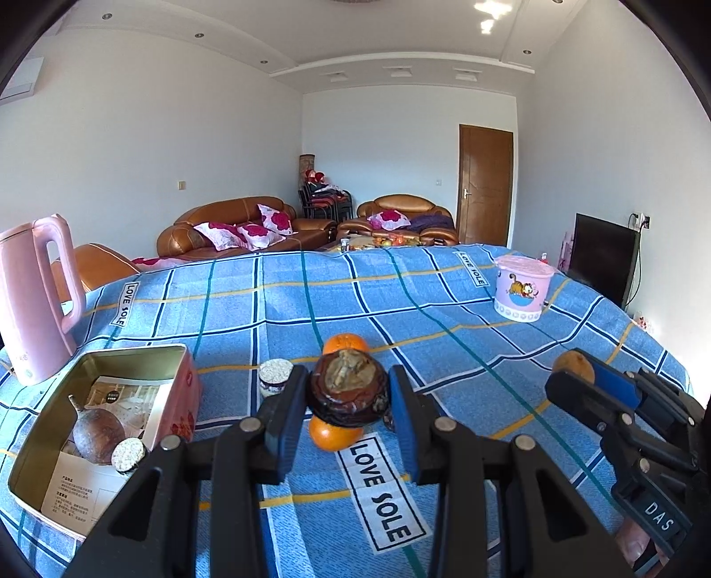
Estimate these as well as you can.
The dark wrinkled fruit near column 346, row 394 less wide than 7 cm? -> yes
Give me the range from the camera to the pink tin near column 524, row 278. -> 33.1 cm
